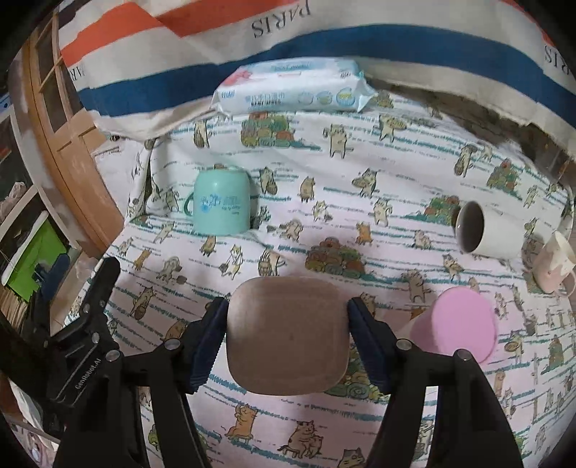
1. Check whether the distance from the camera to the surface at (306, 199) is below 25 cm.
No.
2. What's the 3D distance the surface at (350, 424) to the surface at (215, 365)? Roughly is fine.
14 cm.
3. Farther one, the surface at (350, 424) or the surface at (287, 311)?
The surface at (350, 424).
4. What's the spatial distance between the surface at (388, 183) and the surface at (306, 199)? Roughly is fine.
13 cm.
5. Please identify which of the surface at (215, 365) and the surface at (234, 401) is nearest the camera.
The surface at (234, 401).
